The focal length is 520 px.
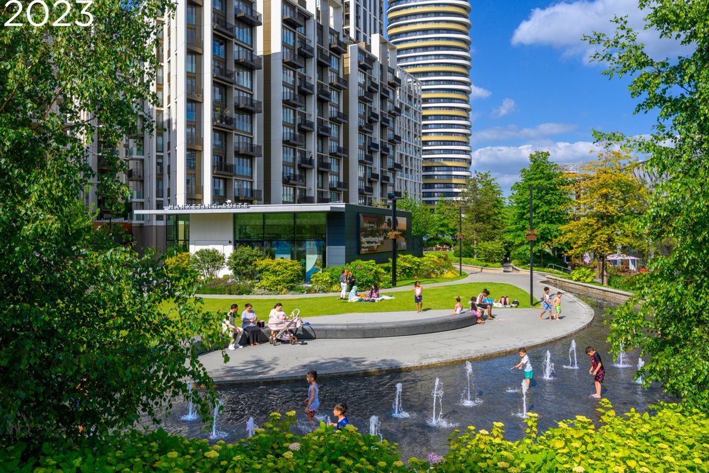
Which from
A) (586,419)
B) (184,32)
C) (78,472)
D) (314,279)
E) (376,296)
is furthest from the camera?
(184,32)

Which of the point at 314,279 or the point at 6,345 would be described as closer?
the point at 6,345

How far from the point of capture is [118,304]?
6568 mm

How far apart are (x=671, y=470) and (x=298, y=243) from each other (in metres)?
34.6

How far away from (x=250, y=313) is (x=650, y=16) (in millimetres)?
15311

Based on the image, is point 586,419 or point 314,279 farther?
point 314,279

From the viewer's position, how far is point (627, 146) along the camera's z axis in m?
10.1

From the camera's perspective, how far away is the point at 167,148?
184 ft

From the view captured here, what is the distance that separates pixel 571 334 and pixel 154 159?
50295 mm

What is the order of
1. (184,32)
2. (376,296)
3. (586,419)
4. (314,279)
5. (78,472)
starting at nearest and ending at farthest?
(78,472), (586,419), (376,296), (314,279), (184,32)

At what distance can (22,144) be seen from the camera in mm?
6444

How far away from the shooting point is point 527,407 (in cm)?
1280

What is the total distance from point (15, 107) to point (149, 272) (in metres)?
2.66

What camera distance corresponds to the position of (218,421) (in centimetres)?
1179

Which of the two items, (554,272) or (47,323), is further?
(554,272)

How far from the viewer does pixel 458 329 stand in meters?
22.7

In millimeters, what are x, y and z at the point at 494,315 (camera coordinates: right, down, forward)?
(7151, 4012, 26616)

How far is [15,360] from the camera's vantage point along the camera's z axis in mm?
5529

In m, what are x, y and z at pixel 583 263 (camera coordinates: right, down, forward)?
(24.09, 2.83, 54.64)

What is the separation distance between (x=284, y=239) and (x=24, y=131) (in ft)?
112

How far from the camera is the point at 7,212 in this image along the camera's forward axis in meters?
5.39

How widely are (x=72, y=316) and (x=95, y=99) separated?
9.58ft

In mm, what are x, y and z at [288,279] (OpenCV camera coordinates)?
(-4445, 2931, 35272)
